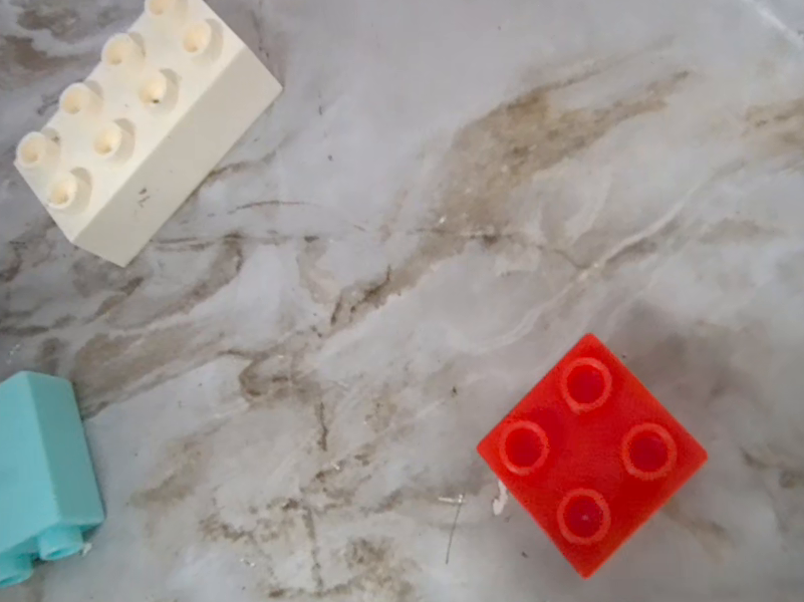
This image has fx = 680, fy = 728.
1. In the picture, would the light blue brick at <10, 444> be moved right or left to get to the long white eight-stud plastic brick at <178, 89>?
right
2. If the light blue brick at <10, 444> were slid to the long white eight-stud plastic brick at <178, 89>, which way would it move in the image, down or up?
up
